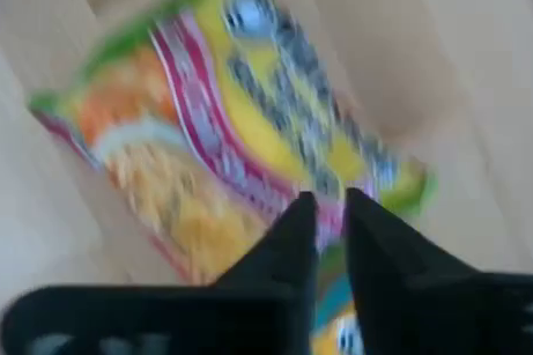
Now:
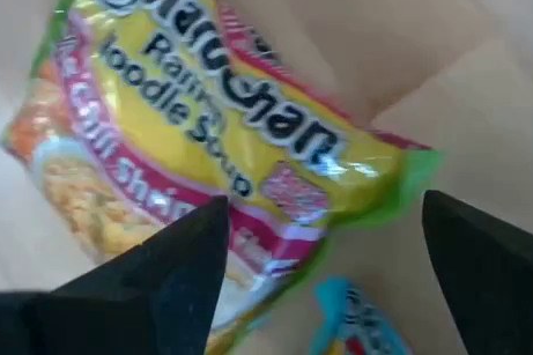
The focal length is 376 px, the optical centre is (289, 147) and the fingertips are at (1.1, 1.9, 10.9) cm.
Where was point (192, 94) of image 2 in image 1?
[296, 111]
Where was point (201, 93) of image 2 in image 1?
[305, 113]
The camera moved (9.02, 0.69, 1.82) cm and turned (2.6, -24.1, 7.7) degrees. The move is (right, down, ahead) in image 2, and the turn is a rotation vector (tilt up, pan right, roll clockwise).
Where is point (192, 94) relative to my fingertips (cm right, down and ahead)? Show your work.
Match in image 1: (296, 111)
Lens distortion: small
Corrected for the turn = (296, 111) rotated by (-2.6, 24.1, -7.7) degrees = (460, 113)
Parallax in x = 460 - 192 = 268 px
Pixels from centre = 460 - 289 = 171 px
Depth = (focal length * move right - pixels from centre * move ahead) / parallax = (376 * 9.02 - 171 * 1.82) / 268 = (3391.52 - 311.22) / 268 = 3080.3 / 268 = 11.5 cm
Right of the camera = (x - centre x) * depth / focal length = (192 - 289) * 11.5 / 376 = -3.0 cm
Down from the camera = (y - centre y) * depth / focal length = (94 - 147) * 11.5 / 376 = -1.6 cm
Offset = (right, down, depth) - fingertips = (-3.0, -1.6, 11.5) - (1.1, 1.9, 10.9) = (-4.1, -3.5, 0.6) cm
Would the fingertips close on that exact spot? no
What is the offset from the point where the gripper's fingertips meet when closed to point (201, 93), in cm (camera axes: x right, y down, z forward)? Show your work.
Match in image 1: (305, 113)
Lens distortion: small
Corrected for the turn = (305, 113) rotated by (-2.6, 24.1, -7.7) degrees = (472, 114)
Parallax in x = 472 - 201 = 271 px
Pixels from centre = 472 - 289 = 183 px
Depth = (focal length * move right - pixels from centre * move ahead) / parallax = (376 * 9.02 - 183 * 1.82) / 271 = (3391.52 - 333.06) / 271 = 3058.46 / 271 = 11.3 cm
Right of the camera = (x - centre x) * depth / focal length = (201 - 289) * 11.3 / 376 = -2.6 cm
Down from the camera = (y - centre y) * depth / focal length = (93 - 147) * 11.3 / 376 = -1.6 cm
Offset = (right, down, depth) - fingertips = (-2.6, -1.6, 11.3) - (1.1, 1.9, 10.9) = (-3.7, -3.5, 0.4) cm
Would the fingertips close on that exact spot? no
